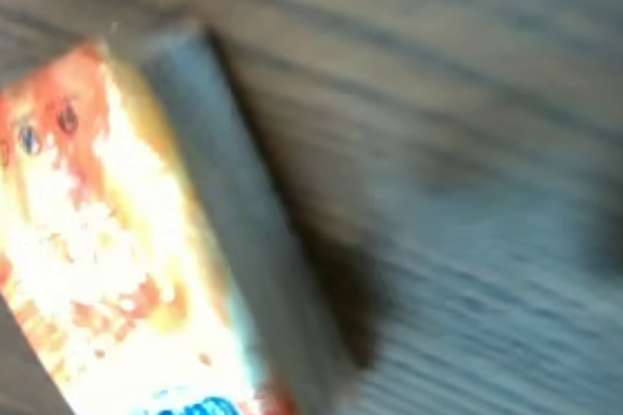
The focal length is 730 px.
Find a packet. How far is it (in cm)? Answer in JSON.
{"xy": [97, 169], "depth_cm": 10.4}
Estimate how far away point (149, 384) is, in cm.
12.0
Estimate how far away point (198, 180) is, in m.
0.106
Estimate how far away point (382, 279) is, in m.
0.127
